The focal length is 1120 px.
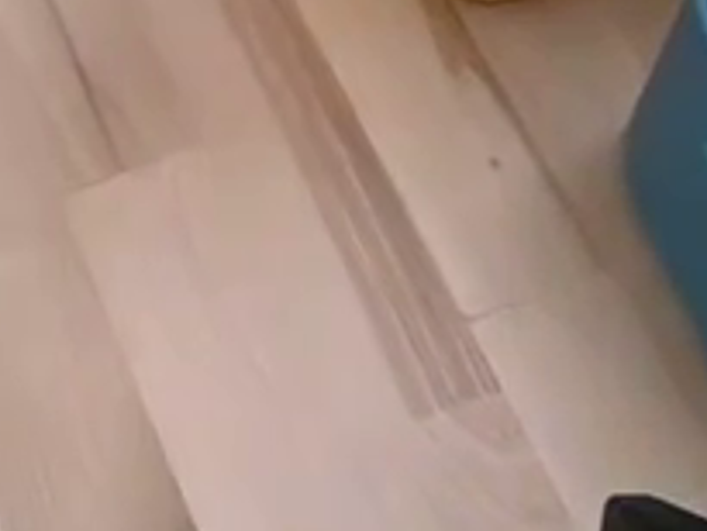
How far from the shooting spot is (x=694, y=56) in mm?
290

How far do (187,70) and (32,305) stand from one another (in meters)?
0.090

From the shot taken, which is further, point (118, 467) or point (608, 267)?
point (608, 267)

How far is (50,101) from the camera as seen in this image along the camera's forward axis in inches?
12.99

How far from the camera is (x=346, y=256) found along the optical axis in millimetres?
328

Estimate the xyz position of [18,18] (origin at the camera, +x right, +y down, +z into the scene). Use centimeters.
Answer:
(-10.4, -7.7, 33.9)

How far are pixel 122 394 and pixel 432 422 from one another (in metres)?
0.085

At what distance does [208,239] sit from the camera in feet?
1.054

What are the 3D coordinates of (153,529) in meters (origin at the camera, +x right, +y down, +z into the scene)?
(-0.052, 0.069, 0.284)

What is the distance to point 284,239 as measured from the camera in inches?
12.83

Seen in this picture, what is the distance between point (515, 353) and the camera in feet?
1.067

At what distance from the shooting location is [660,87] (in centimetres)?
31.7

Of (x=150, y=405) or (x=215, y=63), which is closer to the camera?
(x=150, y=405)

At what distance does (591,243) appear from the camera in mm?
345

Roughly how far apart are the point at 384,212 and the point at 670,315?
0.087 m

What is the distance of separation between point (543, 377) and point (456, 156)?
72 mm

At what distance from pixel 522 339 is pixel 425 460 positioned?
47 mm

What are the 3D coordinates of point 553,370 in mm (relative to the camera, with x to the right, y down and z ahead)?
(54, 30, 325)

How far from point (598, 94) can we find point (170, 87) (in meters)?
0.133

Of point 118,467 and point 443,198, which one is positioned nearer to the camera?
point 118,467

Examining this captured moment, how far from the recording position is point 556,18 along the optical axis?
14.85 inches
